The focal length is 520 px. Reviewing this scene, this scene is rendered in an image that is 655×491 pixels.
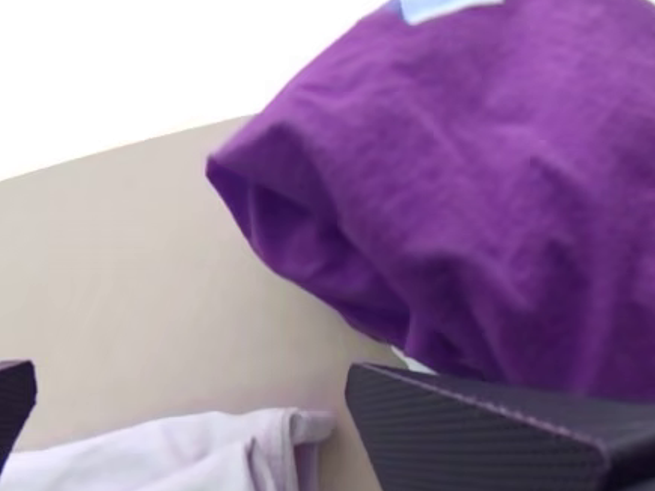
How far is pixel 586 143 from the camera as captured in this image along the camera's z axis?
151mm

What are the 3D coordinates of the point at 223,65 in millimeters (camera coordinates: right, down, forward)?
(-81, -150, 405)

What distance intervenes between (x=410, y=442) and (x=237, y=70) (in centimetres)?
38.0

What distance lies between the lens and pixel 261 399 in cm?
27.7

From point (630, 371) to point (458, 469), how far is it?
0.329 feet

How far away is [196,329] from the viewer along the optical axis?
0.968 ft

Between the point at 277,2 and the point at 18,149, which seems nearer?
the point at 277,2

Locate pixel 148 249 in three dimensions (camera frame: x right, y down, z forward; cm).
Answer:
(-11.4, 0.2, 31.8)

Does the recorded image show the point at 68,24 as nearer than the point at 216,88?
Yes

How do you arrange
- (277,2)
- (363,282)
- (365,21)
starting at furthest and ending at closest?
(277,2)
(365,21)
(363,282)

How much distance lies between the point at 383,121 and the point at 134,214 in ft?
0.716

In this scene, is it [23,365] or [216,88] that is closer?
[23,365]

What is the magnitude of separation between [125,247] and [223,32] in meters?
0.195

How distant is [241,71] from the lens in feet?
1.345

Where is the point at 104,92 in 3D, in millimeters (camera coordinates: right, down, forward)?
(-187, -134, 403)

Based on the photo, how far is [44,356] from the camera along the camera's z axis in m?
0.288

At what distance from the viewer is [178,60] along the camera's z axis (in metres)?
0.398

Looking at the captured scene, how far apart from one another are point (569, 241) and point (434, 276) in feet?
0.144

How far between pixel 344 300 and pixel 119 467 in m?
0.148

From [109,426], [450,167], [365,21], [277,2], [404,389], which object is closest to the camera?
[404,389]

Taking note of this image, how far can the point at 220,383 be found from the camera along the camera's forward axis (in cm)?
28.1

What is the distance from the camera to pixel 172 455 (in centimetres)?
23.3

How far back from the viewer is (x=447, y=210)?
6.14 inches
